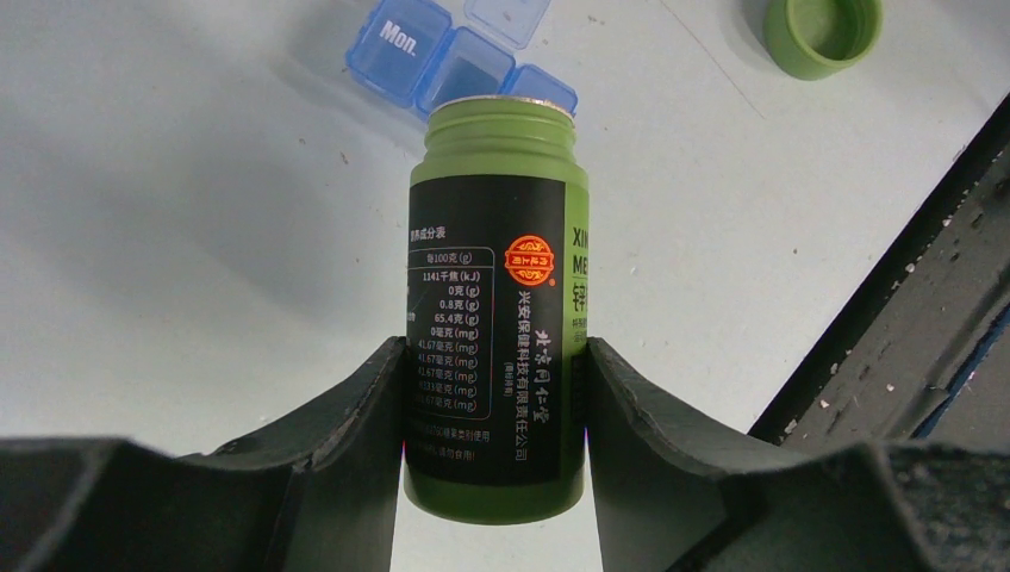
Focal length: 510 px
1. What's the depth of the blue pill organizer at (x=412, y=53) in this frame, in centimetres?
approximately 19.3 centimetres
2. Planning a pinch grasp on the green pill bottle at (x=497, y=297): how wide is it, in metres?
approximately 0.046 metres
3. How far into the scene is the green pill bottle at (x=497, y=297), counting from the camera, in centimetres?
approximately 11.9 centimetres
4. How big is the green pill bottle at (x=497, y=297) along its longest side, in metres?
approximately 0.101 metres
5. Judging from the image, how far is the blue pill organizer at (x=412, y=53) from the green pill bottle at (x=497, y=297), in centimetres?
approximately 12.2 centimetres
